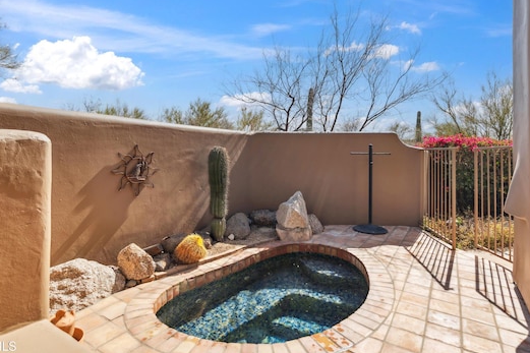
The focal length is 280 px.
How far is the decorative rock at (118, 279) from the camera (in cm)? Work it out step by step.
Opposite edges: (114, 265), (117, 292)
Physical span ≈ 34.6 cm
Span in pixels = √((117 − 114)² + (292 − 265)²) = 27 px
Depth = focal length × physical span / span in pixels = 280 × 34.6 / 27 = 358.8 cm
